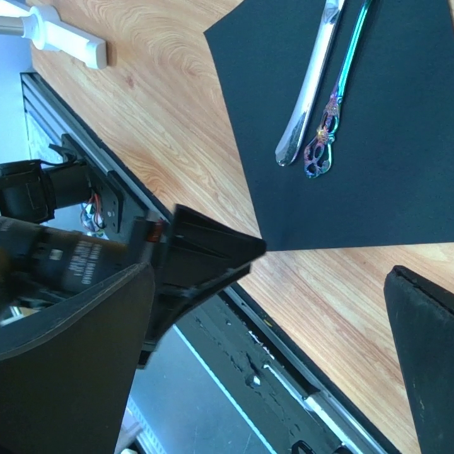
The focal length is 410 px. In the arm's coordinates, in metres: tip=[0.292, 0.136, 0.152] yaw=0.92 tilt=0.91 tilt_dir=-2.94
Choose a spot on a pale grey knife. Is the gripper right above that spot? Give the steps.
Pale grey knife: at (308, 90)
Spot straight below the gripper: (433, 197)
Error right in the picture ~ -0.095 m
Error up in the picture ~ 0.061 m
Picture right, in the arm's axes = (cos(yaw), sin(yaw)) = (cos(0.92), sin(0.92)) = (0.606, 0.796)
Picture up, in the arm's axes = (-sin(yaw), cos(yaw)) = (-0.796, 0.606)
Move = error right * picture right + error up * picture up = -0.095 * (0.606, 0.796) + 0.061 * (-0.796, 0.606) = (-0.106, -0.039) m
Target = tip + move = (0.292, 0.136) + (-0.106, -0.039) = (0.186, 0.097) m
Length of the move = sqrt((-0.106)**2 + (-0.039)**2) = 0.113 m
Lined up (within 0.02 m)? 0.113 >= 0.02, so no
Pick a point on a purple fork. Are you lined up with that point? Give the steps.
Purple fork: at (334, 104)
Spot straight below the gripper: (433, 197)
Error right in the picture ~ -0.074 m
Error up in the picture ~ 0.051 m
Picture right, in the arm's axes = (cos(yaw), sin(yaw)) = (cos(0.92), sin(0.92)) = (0.606, 0.796)
Picture up, in the arm's axes = (-sin(yaw), cos(yaw)) = (-0.796, 0.606)
Move = error right * picture right + error up * picture up = -0.074 * (0.606, 0.796) + 0.051 * (-0.796, 0.606) = (-0.085, -0.028) m
Target = tip + move = (0.292, 0.136) + (-0.085, -0.028) = (0.207, 0.108) m
Length of the move = sqrt((-0.085)**2 + (-0.028)**2) = 0.089 m
Lined up (within 0.02 m)? 0.089 >= 0.02, so no
